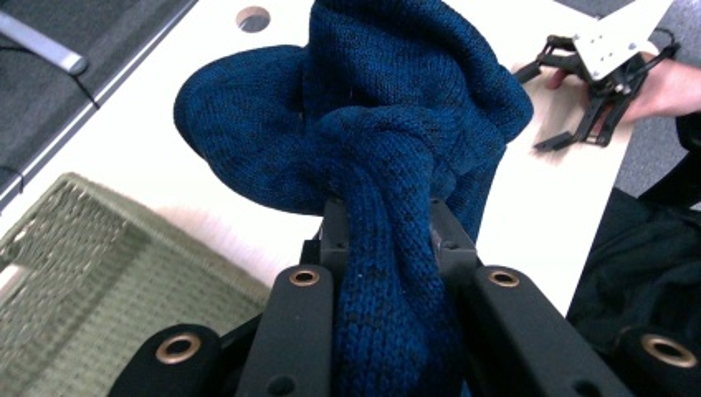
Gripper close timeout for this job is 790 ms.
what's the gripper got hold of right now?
a dark blue knitted item
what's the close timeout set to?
790 ms
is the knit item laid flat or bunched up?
It's bunched up.
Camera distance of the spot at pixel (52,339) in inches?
14in
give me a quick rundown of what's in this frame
A dark blue knitted item is bunched up between the black gripper fingers, over a pale tabletop. A woven greenish basket sits at the lower left. At the upper right a person's hand is on another black gripper-like device with a white plate.
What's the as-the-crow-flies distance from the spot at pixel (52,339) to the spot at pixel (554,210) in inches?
22in
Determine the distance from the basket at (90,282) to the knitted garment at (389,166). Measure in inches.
17in
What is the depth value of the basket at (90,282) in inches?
15in
